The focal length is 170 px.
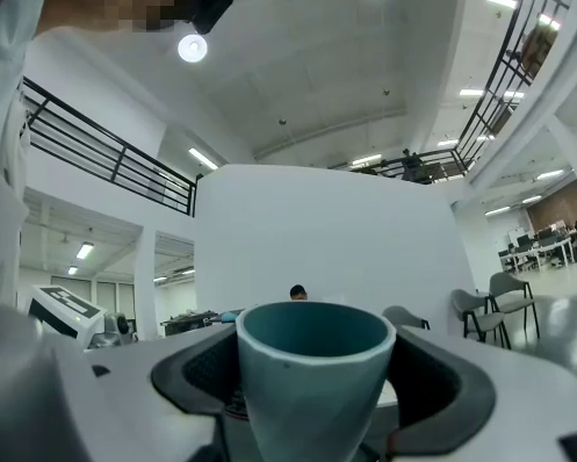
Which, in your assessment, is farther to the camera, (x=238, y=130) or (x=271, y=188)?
(x=238, y=130)

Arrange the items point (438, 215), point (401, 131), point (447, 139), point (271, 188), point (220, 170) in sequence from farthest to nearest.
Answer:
point (401, 131)
point (447, 139)
point (220, 170)
point (271, 188)
point (438, 215)

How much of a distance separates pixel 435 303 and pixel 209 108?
6648 mm

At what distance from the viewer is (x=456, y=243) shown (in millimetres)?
1543

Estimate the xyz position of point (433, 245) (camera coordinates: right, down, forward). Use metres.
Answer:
(1.680, 0.151, 1.655)

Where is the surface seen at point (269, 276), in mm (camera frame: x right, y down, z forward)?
(-255, 611, 2331)

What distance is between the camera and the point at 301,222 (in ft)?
7.824

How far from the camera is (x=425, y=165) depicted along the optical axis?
3464 millimetres

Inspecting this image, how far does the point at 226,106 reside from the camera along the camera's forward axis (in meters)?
4.636

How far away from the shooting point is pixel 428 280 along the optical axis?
1572mm

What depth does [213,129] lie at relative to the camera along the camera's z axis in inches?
189.64

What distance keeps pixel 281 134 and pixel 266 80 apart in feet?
6.467

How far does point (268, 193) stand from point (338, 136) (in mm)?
4724

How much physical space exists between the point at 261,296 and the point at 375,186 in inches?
83.25

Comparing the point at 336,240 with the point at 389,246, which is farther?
the point at 336,240

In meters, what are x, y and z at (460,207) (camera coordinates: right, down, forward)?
(4.156, -0.663, 3.153)

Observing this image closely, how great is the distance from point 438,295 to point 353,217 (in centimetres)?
137.9

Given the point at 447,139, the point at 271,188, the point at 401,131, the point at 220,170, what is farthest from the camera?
the point at 401,131

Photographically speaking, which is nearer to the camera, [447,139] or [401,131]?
[447,139]

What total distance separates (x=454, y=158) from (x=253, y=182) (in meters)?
4.685

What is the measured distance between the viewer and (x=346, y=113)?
5068 millimetres

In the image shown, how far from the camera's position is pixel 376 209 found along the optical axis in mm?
2039

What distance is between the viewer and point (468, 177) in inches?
105.89
